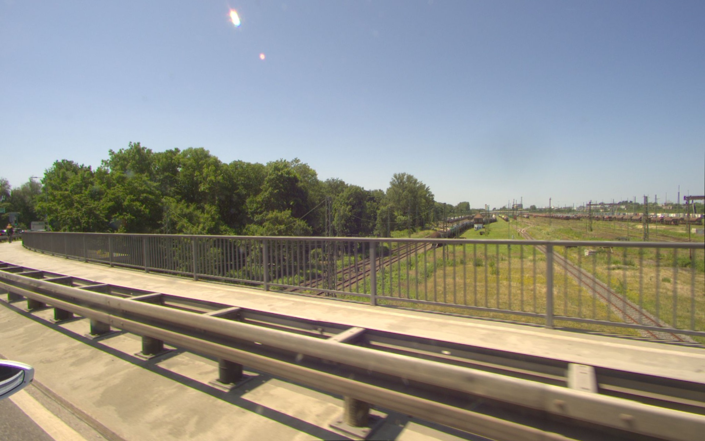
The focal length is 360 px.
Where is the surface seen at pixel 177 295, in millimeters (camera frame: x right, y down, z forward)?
(-3236, 1205, 6652)

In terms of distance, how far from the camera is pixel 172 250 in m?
8.64

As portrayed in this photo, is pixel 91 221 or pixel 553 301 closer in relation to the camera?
pixel 553 301

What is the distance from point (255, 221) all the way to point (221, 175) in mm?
11840

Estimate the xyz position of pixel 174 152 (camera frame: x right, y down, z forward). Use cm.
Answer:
(-3792, -1529, 7646)

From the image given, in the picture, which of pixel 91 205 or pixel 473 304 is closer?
pixel 473 304

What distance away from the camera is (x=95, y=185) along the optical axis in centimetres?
5591

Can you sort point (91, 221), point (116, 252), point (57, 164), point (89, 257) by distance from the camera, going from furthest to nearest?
point (57, 164), point (91, 221), point (89, 257), point (116, 252)

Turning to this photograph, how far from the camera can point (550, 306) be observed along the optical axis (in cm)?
3675

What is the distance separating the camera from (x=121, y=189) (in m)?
52.1

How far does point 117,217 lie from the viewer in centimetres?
4798

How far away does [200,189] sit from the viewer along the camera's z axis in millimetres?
68506

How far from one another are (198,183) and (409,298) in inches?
2197

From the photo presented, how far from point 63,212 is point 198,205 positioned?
2886 centimetres

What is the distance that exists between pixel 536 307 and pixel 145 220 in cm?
5667

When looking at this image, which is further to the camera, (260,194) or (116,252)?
(260,194)

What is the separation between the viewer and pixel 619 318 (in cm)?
3255

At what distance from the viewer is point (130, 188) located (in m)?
59.2

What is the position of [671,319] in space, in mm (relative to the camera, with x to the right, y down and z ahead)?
(28208, 7893, 31966)

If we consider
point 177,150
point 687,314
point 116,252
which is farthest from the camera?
point 177,150

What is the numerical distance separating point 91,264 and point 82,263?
623 mm

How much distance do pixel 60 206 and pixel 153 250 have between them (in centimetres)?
5089

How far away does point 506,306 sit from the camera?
123ft
